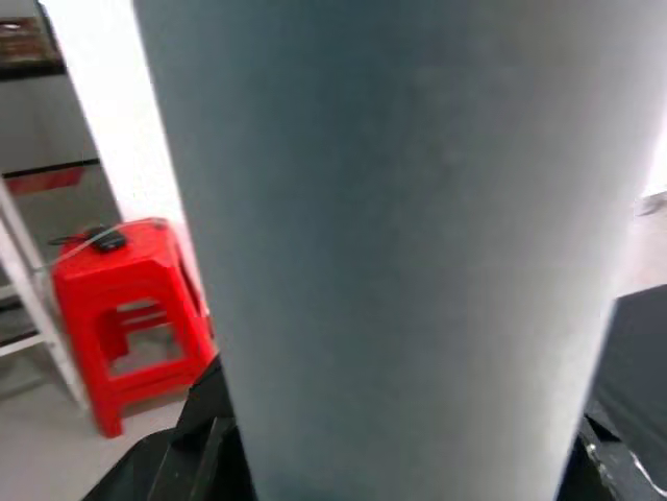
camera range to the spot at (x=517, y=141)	4.0 cm.
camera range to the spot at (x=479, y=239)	4.4 cm.
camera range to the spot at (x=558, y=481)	6.6 cm.
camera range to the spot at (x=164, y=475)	6.0 cm.
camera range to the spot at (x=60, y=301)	92.0 cm.
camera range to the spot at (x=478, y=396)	5.3 cm.
